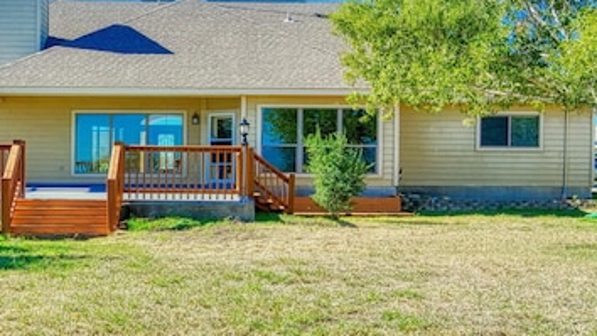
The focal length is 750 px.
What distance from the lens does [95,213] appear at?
12505mm

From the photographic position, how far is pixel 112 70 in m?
17.3

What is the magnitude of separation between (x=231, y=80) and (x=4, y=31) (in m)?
6.32

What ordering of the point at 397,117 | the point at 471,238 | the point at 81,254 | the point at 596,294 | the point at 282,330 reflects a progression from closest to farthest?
the point at 282,330
the point at 596,294
the point at 81,254
the point at 471,238
the point at 397,117

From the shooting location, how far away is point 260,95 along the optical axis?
1687cm

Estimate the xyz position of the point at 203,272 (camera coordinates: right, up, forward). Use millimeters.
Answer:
(-1035, -1135, 8074)

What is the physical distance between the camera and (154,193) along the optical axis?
1358cm

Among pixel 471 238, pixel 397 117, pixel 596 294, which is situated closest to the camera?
pixel 596 294

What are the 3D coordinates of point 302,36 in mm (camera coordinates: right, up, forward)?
(84, 3468, 20114)

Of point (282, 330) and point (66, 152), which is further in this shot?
point (66, 152)

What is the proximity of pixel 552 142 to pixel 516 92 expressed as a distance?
28.5 ft

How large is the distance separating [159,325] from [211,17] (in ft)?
54.4

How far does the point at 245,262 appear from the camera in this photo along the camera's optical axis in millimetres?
8960

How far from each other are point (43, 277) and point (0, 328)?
229 centimetres

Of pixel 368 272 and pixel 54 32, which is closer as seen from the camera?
pixel 368 272

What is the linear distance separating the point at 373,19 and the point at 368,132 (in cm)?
532

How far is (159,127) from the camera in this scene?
18.5 m

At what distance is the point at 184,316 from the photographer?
584cm

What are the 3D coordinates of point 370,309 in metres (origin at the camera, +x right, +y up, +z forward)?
(0.59, -1.17, 6.30)

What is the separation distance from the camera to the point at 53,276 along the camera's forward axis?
7.61m

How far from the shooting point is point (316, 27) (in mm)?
20779

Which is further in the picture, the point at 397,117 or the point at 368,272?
the point at 397,117

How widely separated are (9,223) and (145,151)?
269 cm
